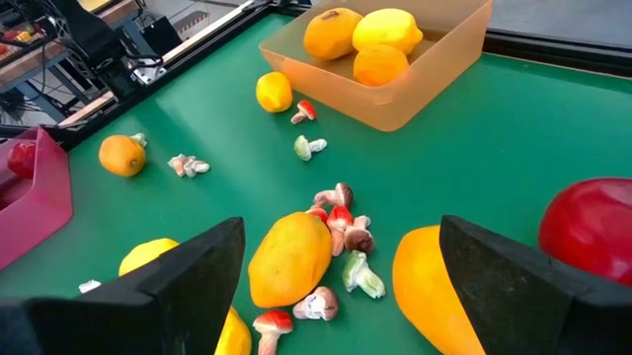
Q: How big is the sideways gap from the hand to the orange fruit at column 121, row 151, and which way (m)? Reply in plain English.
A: Seen from the wrist camera, the orange fruit at column 121, row 151 is offset from the fingertips by 0.284 metres to the left.
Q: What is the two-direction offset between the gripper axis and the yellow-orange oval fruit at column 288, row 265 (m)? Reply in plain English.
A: The alignment correction needed for the yellow-orange oval fruit at column 288, row 265 in the gripper's own frame is 0.030 metres to the left and 0.087 metres down.
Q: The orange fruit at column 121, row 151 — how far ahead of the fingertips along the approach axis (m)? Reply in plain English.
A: Moving straight along its axis, the tool tip reaches the level of the orange fruit at column 121, row 151 after 0.339 metres.
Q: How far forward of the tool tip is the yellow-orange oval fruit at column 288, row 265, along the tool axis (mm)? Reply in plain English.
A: The forward distance from the fingertips along the tool axis to the yellow-orange oval fruit at column 288, row 265 is 99 millimetres.
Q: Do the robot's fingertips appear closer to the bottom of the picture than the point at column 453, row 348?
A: No.
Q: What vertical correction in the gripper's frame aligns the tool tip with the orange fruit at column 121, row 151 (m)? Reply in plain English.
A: In the tool frame, the vertical correction needed to align with the orange fruit at column 121, row 151 is 0.071 metres down.
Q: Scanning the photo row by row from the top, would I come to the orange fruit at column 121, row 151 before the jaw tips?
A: Yes.
